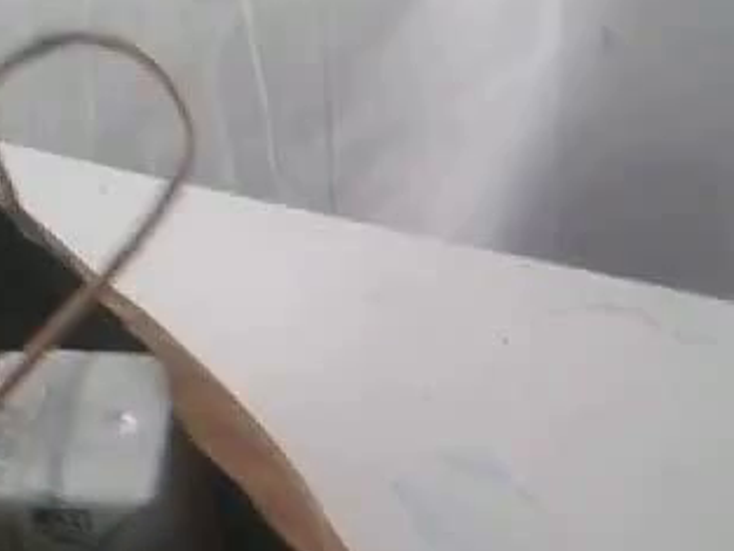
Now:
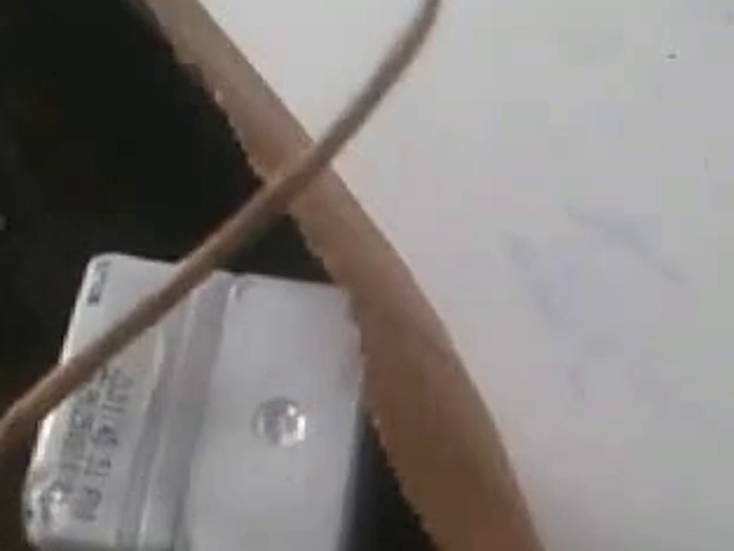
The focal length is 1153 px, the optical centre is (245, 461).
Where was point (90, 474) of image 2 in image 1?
[0, 461]
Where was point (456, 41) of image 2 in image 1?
[324, 342]
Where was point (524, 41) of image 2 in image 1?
[376, 338]
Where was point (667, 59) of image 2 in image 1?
[487, 342]
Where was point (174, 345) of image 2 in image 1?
[50, 396]
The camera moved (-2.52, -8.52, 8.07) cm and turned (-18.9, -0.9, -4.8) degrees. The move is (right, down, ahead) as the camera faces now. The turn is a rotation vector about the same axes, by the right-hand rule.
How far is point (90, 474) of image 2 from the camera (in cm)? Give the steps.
In image 1: (0, 461)
Lens distortion: small
With the camera's turn undone = (0, 461) rotated by (18.9, 0.9, 4.8) degrees = (22, 46)
Parallax in y = 46 − 474 = -428 px
Pixels from centre = 46 − 461 = -415 px
Depth = (focal length × move down − pixels from centre × move ahead) / parallax = (1153 × (-8.52) − (-415) × 8.07) / (-428) = (-9823.56 − (-3349.05)) / (-428) = -6474.51 / (-428) = 15.1 cm
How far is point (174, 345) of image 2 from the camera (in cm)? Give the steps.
In image 1: (50, 396)
Lens distortion: small
With the camera's turn undone = (50, 396) rotated by (18.9, 0.9, 4.8) degrees = (77, -24)
Parallax in y = -24 − 345 = -369 px
Pixels from centre = -24 − 461 = -485 px
Depth = (focal length × move down − pixels from centre × move ahead) / parallax = (1153 × (-8.52) − (-485) × 8.07) / (-369) = (-9823.56 − (-3913.95)) / (-369) = -5909.61 / (-369) = 16.0 cm
